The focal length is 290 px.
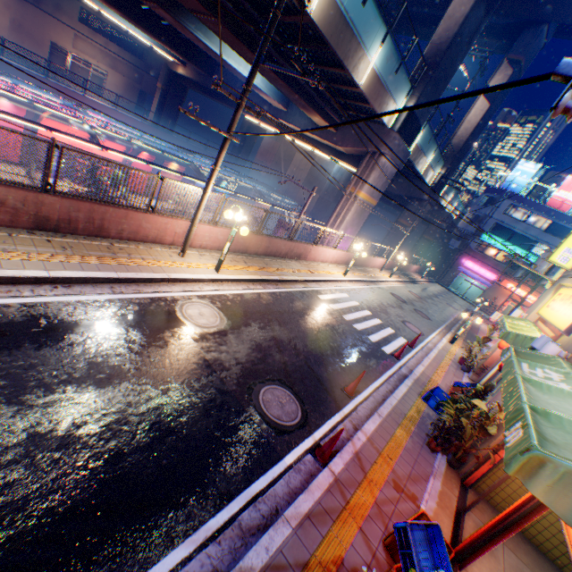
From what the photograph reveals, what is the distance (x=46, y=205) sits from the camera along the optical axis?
6.93m

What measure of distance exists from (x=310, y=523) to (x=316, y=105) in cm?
2070

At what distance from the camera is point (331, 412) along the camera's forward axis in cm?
699

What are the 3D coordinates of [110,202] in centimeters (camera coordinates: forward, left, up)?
(785, 482, 229)

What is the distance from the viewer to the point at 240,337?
25.7ft

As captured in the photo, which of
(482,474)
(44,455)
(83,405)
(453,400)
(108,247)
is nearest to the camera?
(44,455)

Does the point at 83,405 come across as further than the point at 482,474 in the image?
No

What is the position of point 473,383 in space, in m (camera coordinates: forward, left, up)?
(11.19, -7.32, -3.83)

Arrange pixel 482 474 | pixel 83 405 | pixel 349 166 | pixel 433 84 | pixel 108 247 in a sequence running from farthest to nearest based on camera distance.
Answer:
pixel 349 166, pixel 433 84, pixel 108 247, pixel 482 474, pixel 83 405

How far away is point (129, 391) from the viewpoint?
4945 millimetres

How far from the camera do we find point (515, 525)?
4367 mm

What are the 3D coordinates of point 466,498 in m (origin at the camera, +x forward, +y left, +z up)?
(6.39, -4.05, -4.75)

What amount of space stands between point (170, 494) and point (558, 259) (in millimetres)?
16084

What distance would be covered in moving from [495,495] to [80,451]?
332 inches

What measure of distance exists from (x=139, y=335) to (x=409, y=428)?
714 centimetres

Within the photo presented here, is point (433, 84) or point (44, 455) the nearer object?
point (44, 455)

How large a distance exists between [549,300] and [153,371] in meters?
14.6

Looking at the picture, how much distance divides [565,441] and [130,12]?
33256mm

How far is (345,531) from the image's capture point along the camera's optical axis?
4438 mm

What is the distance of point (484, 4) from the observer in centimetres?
1706

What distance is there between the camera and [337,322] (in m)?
12.1

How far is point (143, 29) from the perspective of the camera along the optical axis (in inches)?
912

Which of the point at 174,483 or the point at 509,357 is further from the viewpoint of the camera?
the point at 509,357
